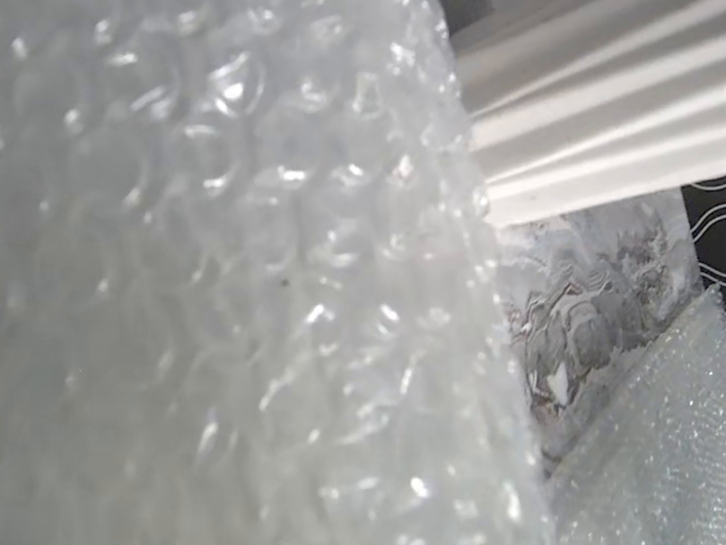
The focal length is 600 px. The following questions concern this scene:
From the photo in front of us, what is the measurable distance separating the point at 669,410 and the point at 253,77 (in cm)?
38.0

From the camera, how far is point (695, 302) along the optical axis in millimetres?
486

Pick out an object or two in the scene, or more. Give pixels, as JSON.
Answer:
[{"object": "bubble-wrap roll", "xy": [196, 260]}]

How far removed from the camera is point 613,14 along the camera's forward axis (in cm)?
20.6

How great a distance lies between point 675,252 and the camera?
487mm

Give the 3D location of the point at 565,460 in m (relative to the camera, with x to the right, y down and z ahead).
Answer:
(0.089, 0.080, 0.285)

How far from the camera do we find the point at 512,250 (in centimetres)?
28.6

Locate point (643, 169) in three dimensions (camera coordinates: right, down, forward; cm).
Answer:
(9.4, -3.2, 22.5)

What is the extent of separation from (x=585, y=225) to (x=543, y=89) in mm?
154

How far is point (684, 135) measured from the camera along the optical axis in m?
0.21

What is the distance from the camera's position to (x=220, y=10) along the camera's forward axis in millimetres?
78

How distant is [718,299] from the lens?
1.720ft

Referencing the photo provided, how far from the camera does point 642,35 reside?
0.20 metres
